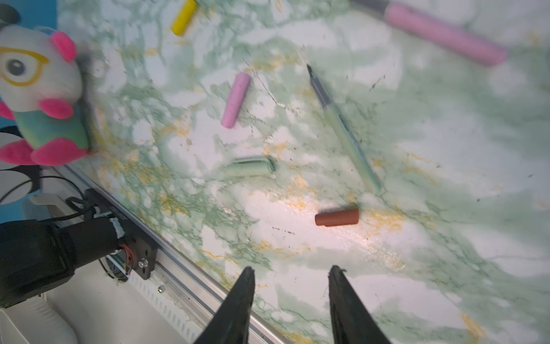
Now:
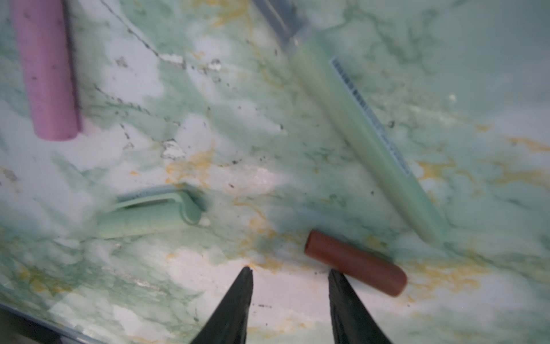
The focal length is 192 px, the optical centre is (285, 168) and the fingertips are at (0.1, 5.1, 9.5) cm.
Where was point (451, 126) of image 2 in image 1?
[383, 144]
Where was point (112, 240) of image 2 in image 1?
[222, 181]
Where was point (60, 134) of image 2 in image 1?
[228, 125]
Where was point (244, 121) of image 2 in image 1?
[303, 132]
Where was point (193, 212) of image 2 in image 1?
[271, 168]
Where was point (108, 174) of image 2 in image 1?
[236, 147]
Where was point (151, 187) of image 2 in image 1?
[253, 155]
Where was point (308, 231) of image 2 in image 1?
[321, 187]
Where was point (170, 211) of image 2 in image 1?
[262, 165]
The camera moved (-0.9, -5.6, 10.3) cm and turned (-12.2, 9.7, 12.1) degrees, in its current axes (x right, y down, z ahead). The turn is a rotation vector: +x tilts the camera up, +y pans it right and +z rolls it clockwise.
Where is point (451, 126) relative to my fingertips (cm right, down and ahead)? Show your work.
Same point in image 1: (383, 144)
Lens distortion: small
Without the rotation = (383, 144) rotated by (12.2, -9.7, -12.1) degrees = (338, 87)
Shift in x = 338 - 451 = -113 px
Pixels from centre = 338 - 285 = 53 px
Depth = (focal length * move right - pixels from centre * move ahead) / shift = (192 * (-0.9) - 53 * 10.3) / (-113) = (-172.8 - 545.9) / (-113) = -718.7 / (-113) = 6.4 cm
Right of the camera = (x - centre x) * depth / focal length = (451 - 285) * 6.4 / 192 = 5.5 cm
Down from the camera = (y - centre y) * depth / focal length = (126 - 168) * 6.4 / 192 = -1.4 cm
From the fingertips = (right, down, depth) - fingertips = (5.5, -1.4, 6.4) - (0.1, 5.1, 9.5) = (5.4, -6.5, -3.1) cm
Would the fingertips close on that exact spot? no
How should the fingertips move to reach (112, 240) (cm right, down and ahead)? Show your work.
Same point in image 1: (222, 181)
Lens distortion: small
Without the rotation = (222, 181) rotated by (12.2, -9.7, -12.1) degrees = (184, 157)
Shift in y = 157 - 240 = -83 px
Pixels from centre = 157 - 168 = -11 px
Depth = (focal length * move down - pixels from centre * move ahead) / shift = (192 * (-5.6) - (-11) * 10.3) / (-83) = (-1075.2 - (-113.3)) / (-83) = -961.9 / (-83) = 11.6 cm
Right of the camera: about -10.5 cm
Down from the camera: about 4.1 cm
From the fingertips = (right, down, depth) - fingertips = (-10.5, 4.1, 11.6) - (0.1, 5.1, 9.5) = (-10.6, -1.0, 2.1) cm
Would the fingertips close on that exact spot? no
